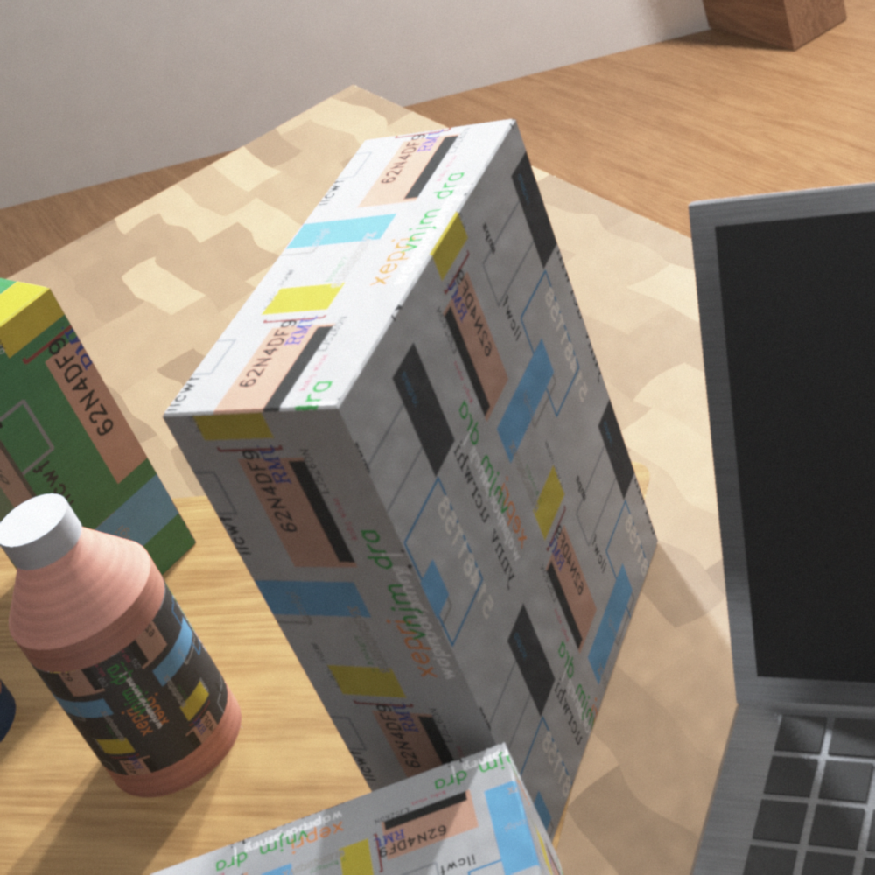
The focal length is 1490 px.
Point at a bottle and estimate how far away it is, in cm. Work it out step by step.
Pixel: (116, 651)
Endpoints: (20, 505), (201, 777)
Apparent span = sqrt((201 - 20)^2 + (777 - 505)^2) = 327 px
Real span: about 14.0 cm
Depth = focal length * real span / apparent span = 1490 * 14.0 / 327 = 63.8 cm
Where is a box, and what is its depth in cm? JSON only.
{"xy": [429, 465], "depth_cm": 47.1}
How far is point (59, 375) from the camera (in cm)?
69.3
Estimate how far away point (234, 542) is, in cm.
48.4
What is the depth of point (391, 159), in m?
0.544
